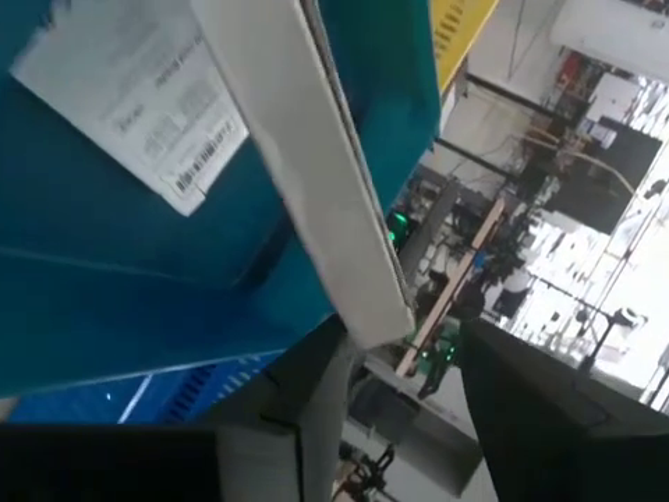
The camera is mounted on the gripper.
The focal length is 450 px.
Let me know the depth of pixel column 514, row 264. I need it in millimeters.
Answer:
about 3029 mm
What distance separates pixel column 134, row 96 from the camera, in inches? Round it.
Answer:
about 6 in
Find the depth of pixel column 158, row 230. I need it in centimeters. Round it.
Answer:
about 23 cm
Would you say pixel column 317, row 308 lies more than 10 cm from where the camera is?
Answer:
yes
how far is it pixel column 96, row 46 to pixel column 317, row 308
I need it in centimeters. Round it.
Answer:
about 21 cm
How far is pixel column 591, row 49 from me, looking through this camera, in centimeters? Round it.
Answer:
about 339 cm
